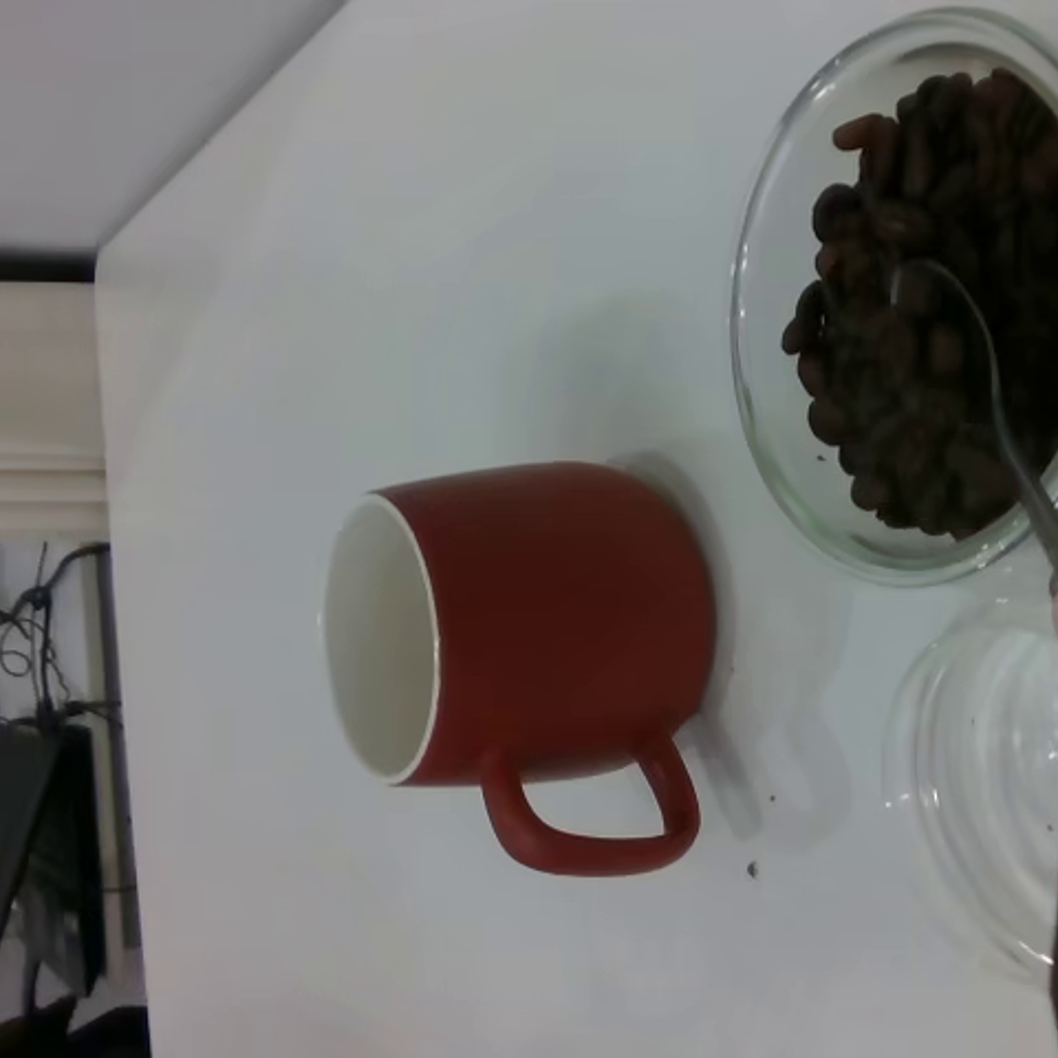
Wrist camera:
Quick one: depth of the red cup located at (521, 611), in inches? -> Approximately 13.6 inches.
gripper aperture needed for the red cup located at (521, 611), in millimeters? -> About 109 millimeters, judging by the image.
